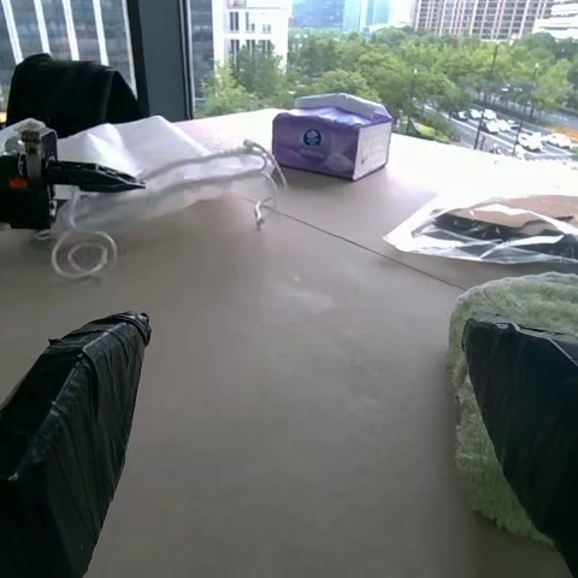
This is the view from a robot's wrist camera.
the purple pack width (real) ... 0.143 metres
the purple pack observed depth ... 0.531 metres
